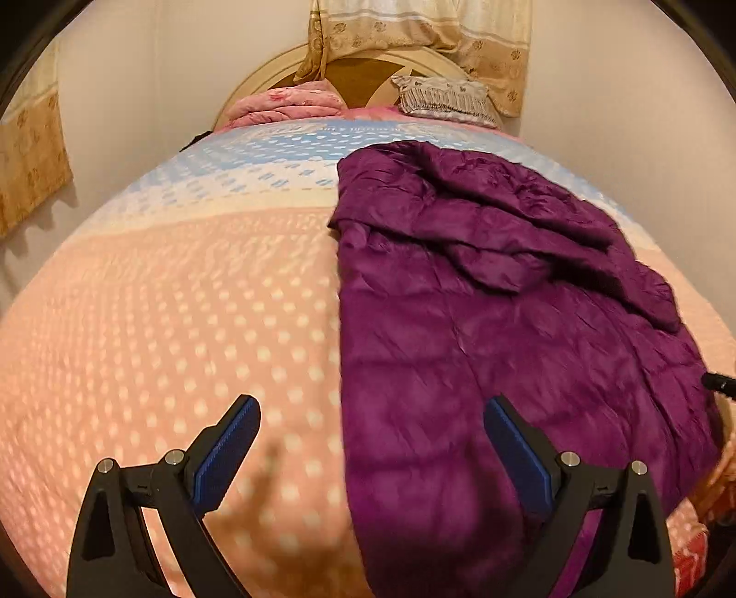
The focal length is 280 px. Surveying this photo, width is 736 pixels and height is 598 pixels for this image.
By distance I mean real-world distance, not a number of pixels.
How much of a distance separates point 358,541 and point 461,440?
0.075 metres

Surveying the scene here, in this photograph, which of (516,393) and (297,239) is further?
(297,239)

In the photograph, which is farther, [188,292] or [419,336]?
[188,292]

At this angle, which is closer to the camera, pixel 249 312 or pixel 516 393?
pixel 516 393

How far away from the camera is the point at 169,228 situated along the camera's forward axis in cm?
34.2

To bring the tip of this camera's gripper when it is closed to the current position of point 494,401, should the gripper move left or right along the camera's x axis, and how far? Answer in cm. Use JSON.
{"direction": "right", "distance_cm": 5.1}

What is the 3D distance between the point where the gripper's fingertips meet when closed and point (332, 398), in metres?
0.046

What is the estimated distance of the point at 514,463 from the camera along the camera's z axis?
7.9 centimetres

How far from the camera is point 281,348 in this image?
19.3cm

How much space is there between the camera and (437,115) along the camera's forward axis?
4.007ft

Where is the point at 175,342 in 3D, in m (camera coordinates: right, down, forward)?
(-0.157, 0.021, 0.189)

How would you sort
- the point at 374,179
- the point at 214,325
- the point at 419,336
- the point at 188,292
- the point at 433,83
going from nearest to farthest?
1. the point at 419,336
2. the point at 214,325
3. the point at 188,292
4. the point at 374,179
5. the point at 433,83

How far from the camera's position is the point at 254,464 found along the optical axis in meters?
0.134

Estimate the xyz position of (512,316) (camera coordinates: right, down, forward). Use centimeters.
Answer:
(10.6, 0.0, 19.3)

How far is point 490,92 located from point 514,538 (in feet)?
7.018

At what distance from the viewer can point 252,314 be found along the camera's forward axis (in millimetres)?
215

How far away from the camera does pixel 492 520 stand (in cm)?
10.1

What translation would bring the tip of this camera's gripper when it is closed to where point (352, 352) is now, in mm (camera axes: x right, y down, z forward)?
(-11, -13, 43)

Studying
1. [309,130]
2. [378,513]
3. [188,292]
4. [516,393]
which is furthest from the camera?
[309,130]

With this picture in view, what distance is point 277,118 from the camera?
106.2 centimetres

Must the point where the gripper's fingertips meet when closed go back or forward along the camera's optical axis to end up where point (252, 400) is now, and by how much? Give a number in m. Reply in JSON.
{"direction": "back", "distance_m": 0.027}

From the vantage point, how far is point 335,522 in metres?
0.117

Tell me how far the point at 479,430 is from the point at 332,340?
11.5cm

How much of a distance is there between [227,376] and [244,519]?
0.096 m

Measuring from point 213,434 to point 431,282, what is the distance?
18.2 cm

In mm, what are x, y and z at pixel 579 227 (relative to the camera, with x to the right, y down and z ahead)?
(227, -98, 235)

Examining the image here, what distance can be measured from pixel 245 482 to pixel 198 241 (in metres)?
0.305
